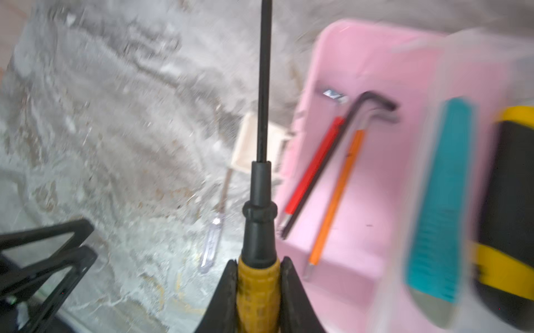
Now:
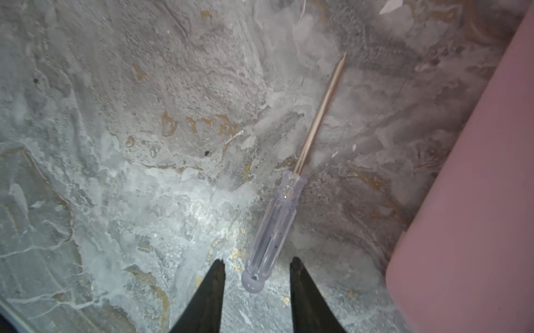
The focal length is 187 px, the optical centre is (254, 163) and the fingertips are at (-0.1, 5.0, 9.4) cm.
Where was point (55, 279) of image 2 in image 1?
[98, 290]
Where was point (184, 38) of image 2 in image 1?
[165, 153]
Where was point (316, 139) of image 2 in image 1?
[227, 195]
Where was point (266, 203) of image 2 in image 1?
[208, 228]
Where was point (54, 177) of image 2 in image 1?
[99, 229]
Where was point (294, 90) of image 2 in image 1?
[216, 173]
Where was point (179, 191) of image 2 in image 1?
[166, 228]
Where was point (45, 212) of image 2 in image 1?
[94, 250]
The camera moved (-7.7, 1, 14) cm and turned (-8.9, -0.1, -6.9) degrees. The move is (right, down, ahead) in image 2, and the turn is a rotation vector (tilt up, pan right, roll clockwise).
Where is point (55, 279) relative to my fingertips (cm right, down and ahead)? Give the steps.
In image 1: (98, 290)
Lens distortion: small, but non-square pixels can throw off triangulation
Depth ≈ 15.8 cm
Right of the camera ≈ -16.9 cm
Down from the camera ≈ 9.3 cm
Offset = (right, down, depth) - fingertips = (-16.9, 9.3, 15.8) - (-0.1, 5.0, 9.4) = (-16.8, 4.3, 6.4) cm
Between the fingers? no
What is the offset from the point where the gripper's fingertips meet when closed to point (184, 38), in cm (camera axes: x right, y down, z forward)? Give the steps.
In image 1: (165, 153)
Lens distortion: small
With the camera's turn undone = (165, 153) rotated by (8.9, 0.1, 6.9) degrees = (167, 112)
Disparity in y = 112 - 38 = 74 px
Pixels from centre = 112 - 163 = -51 px
Depth = (focal length × move down - pixels from centre × move ahead) / disparity = (187 × 1 - (-51) × 14) / 74 = (187 - (-714)) / 74 = 901 / 74 = 12.2 cm
Right of the camera ≈ -4.5 cm
Down from the camera ≈ -7.7 cm
Offset = (right, down, depth) - fingertips = (-4.5, -7.7, 12.2) - (-0.1, 5.0, 9.4) = (-4.4, -12.7, 2.8) cm
Between the fingers? no
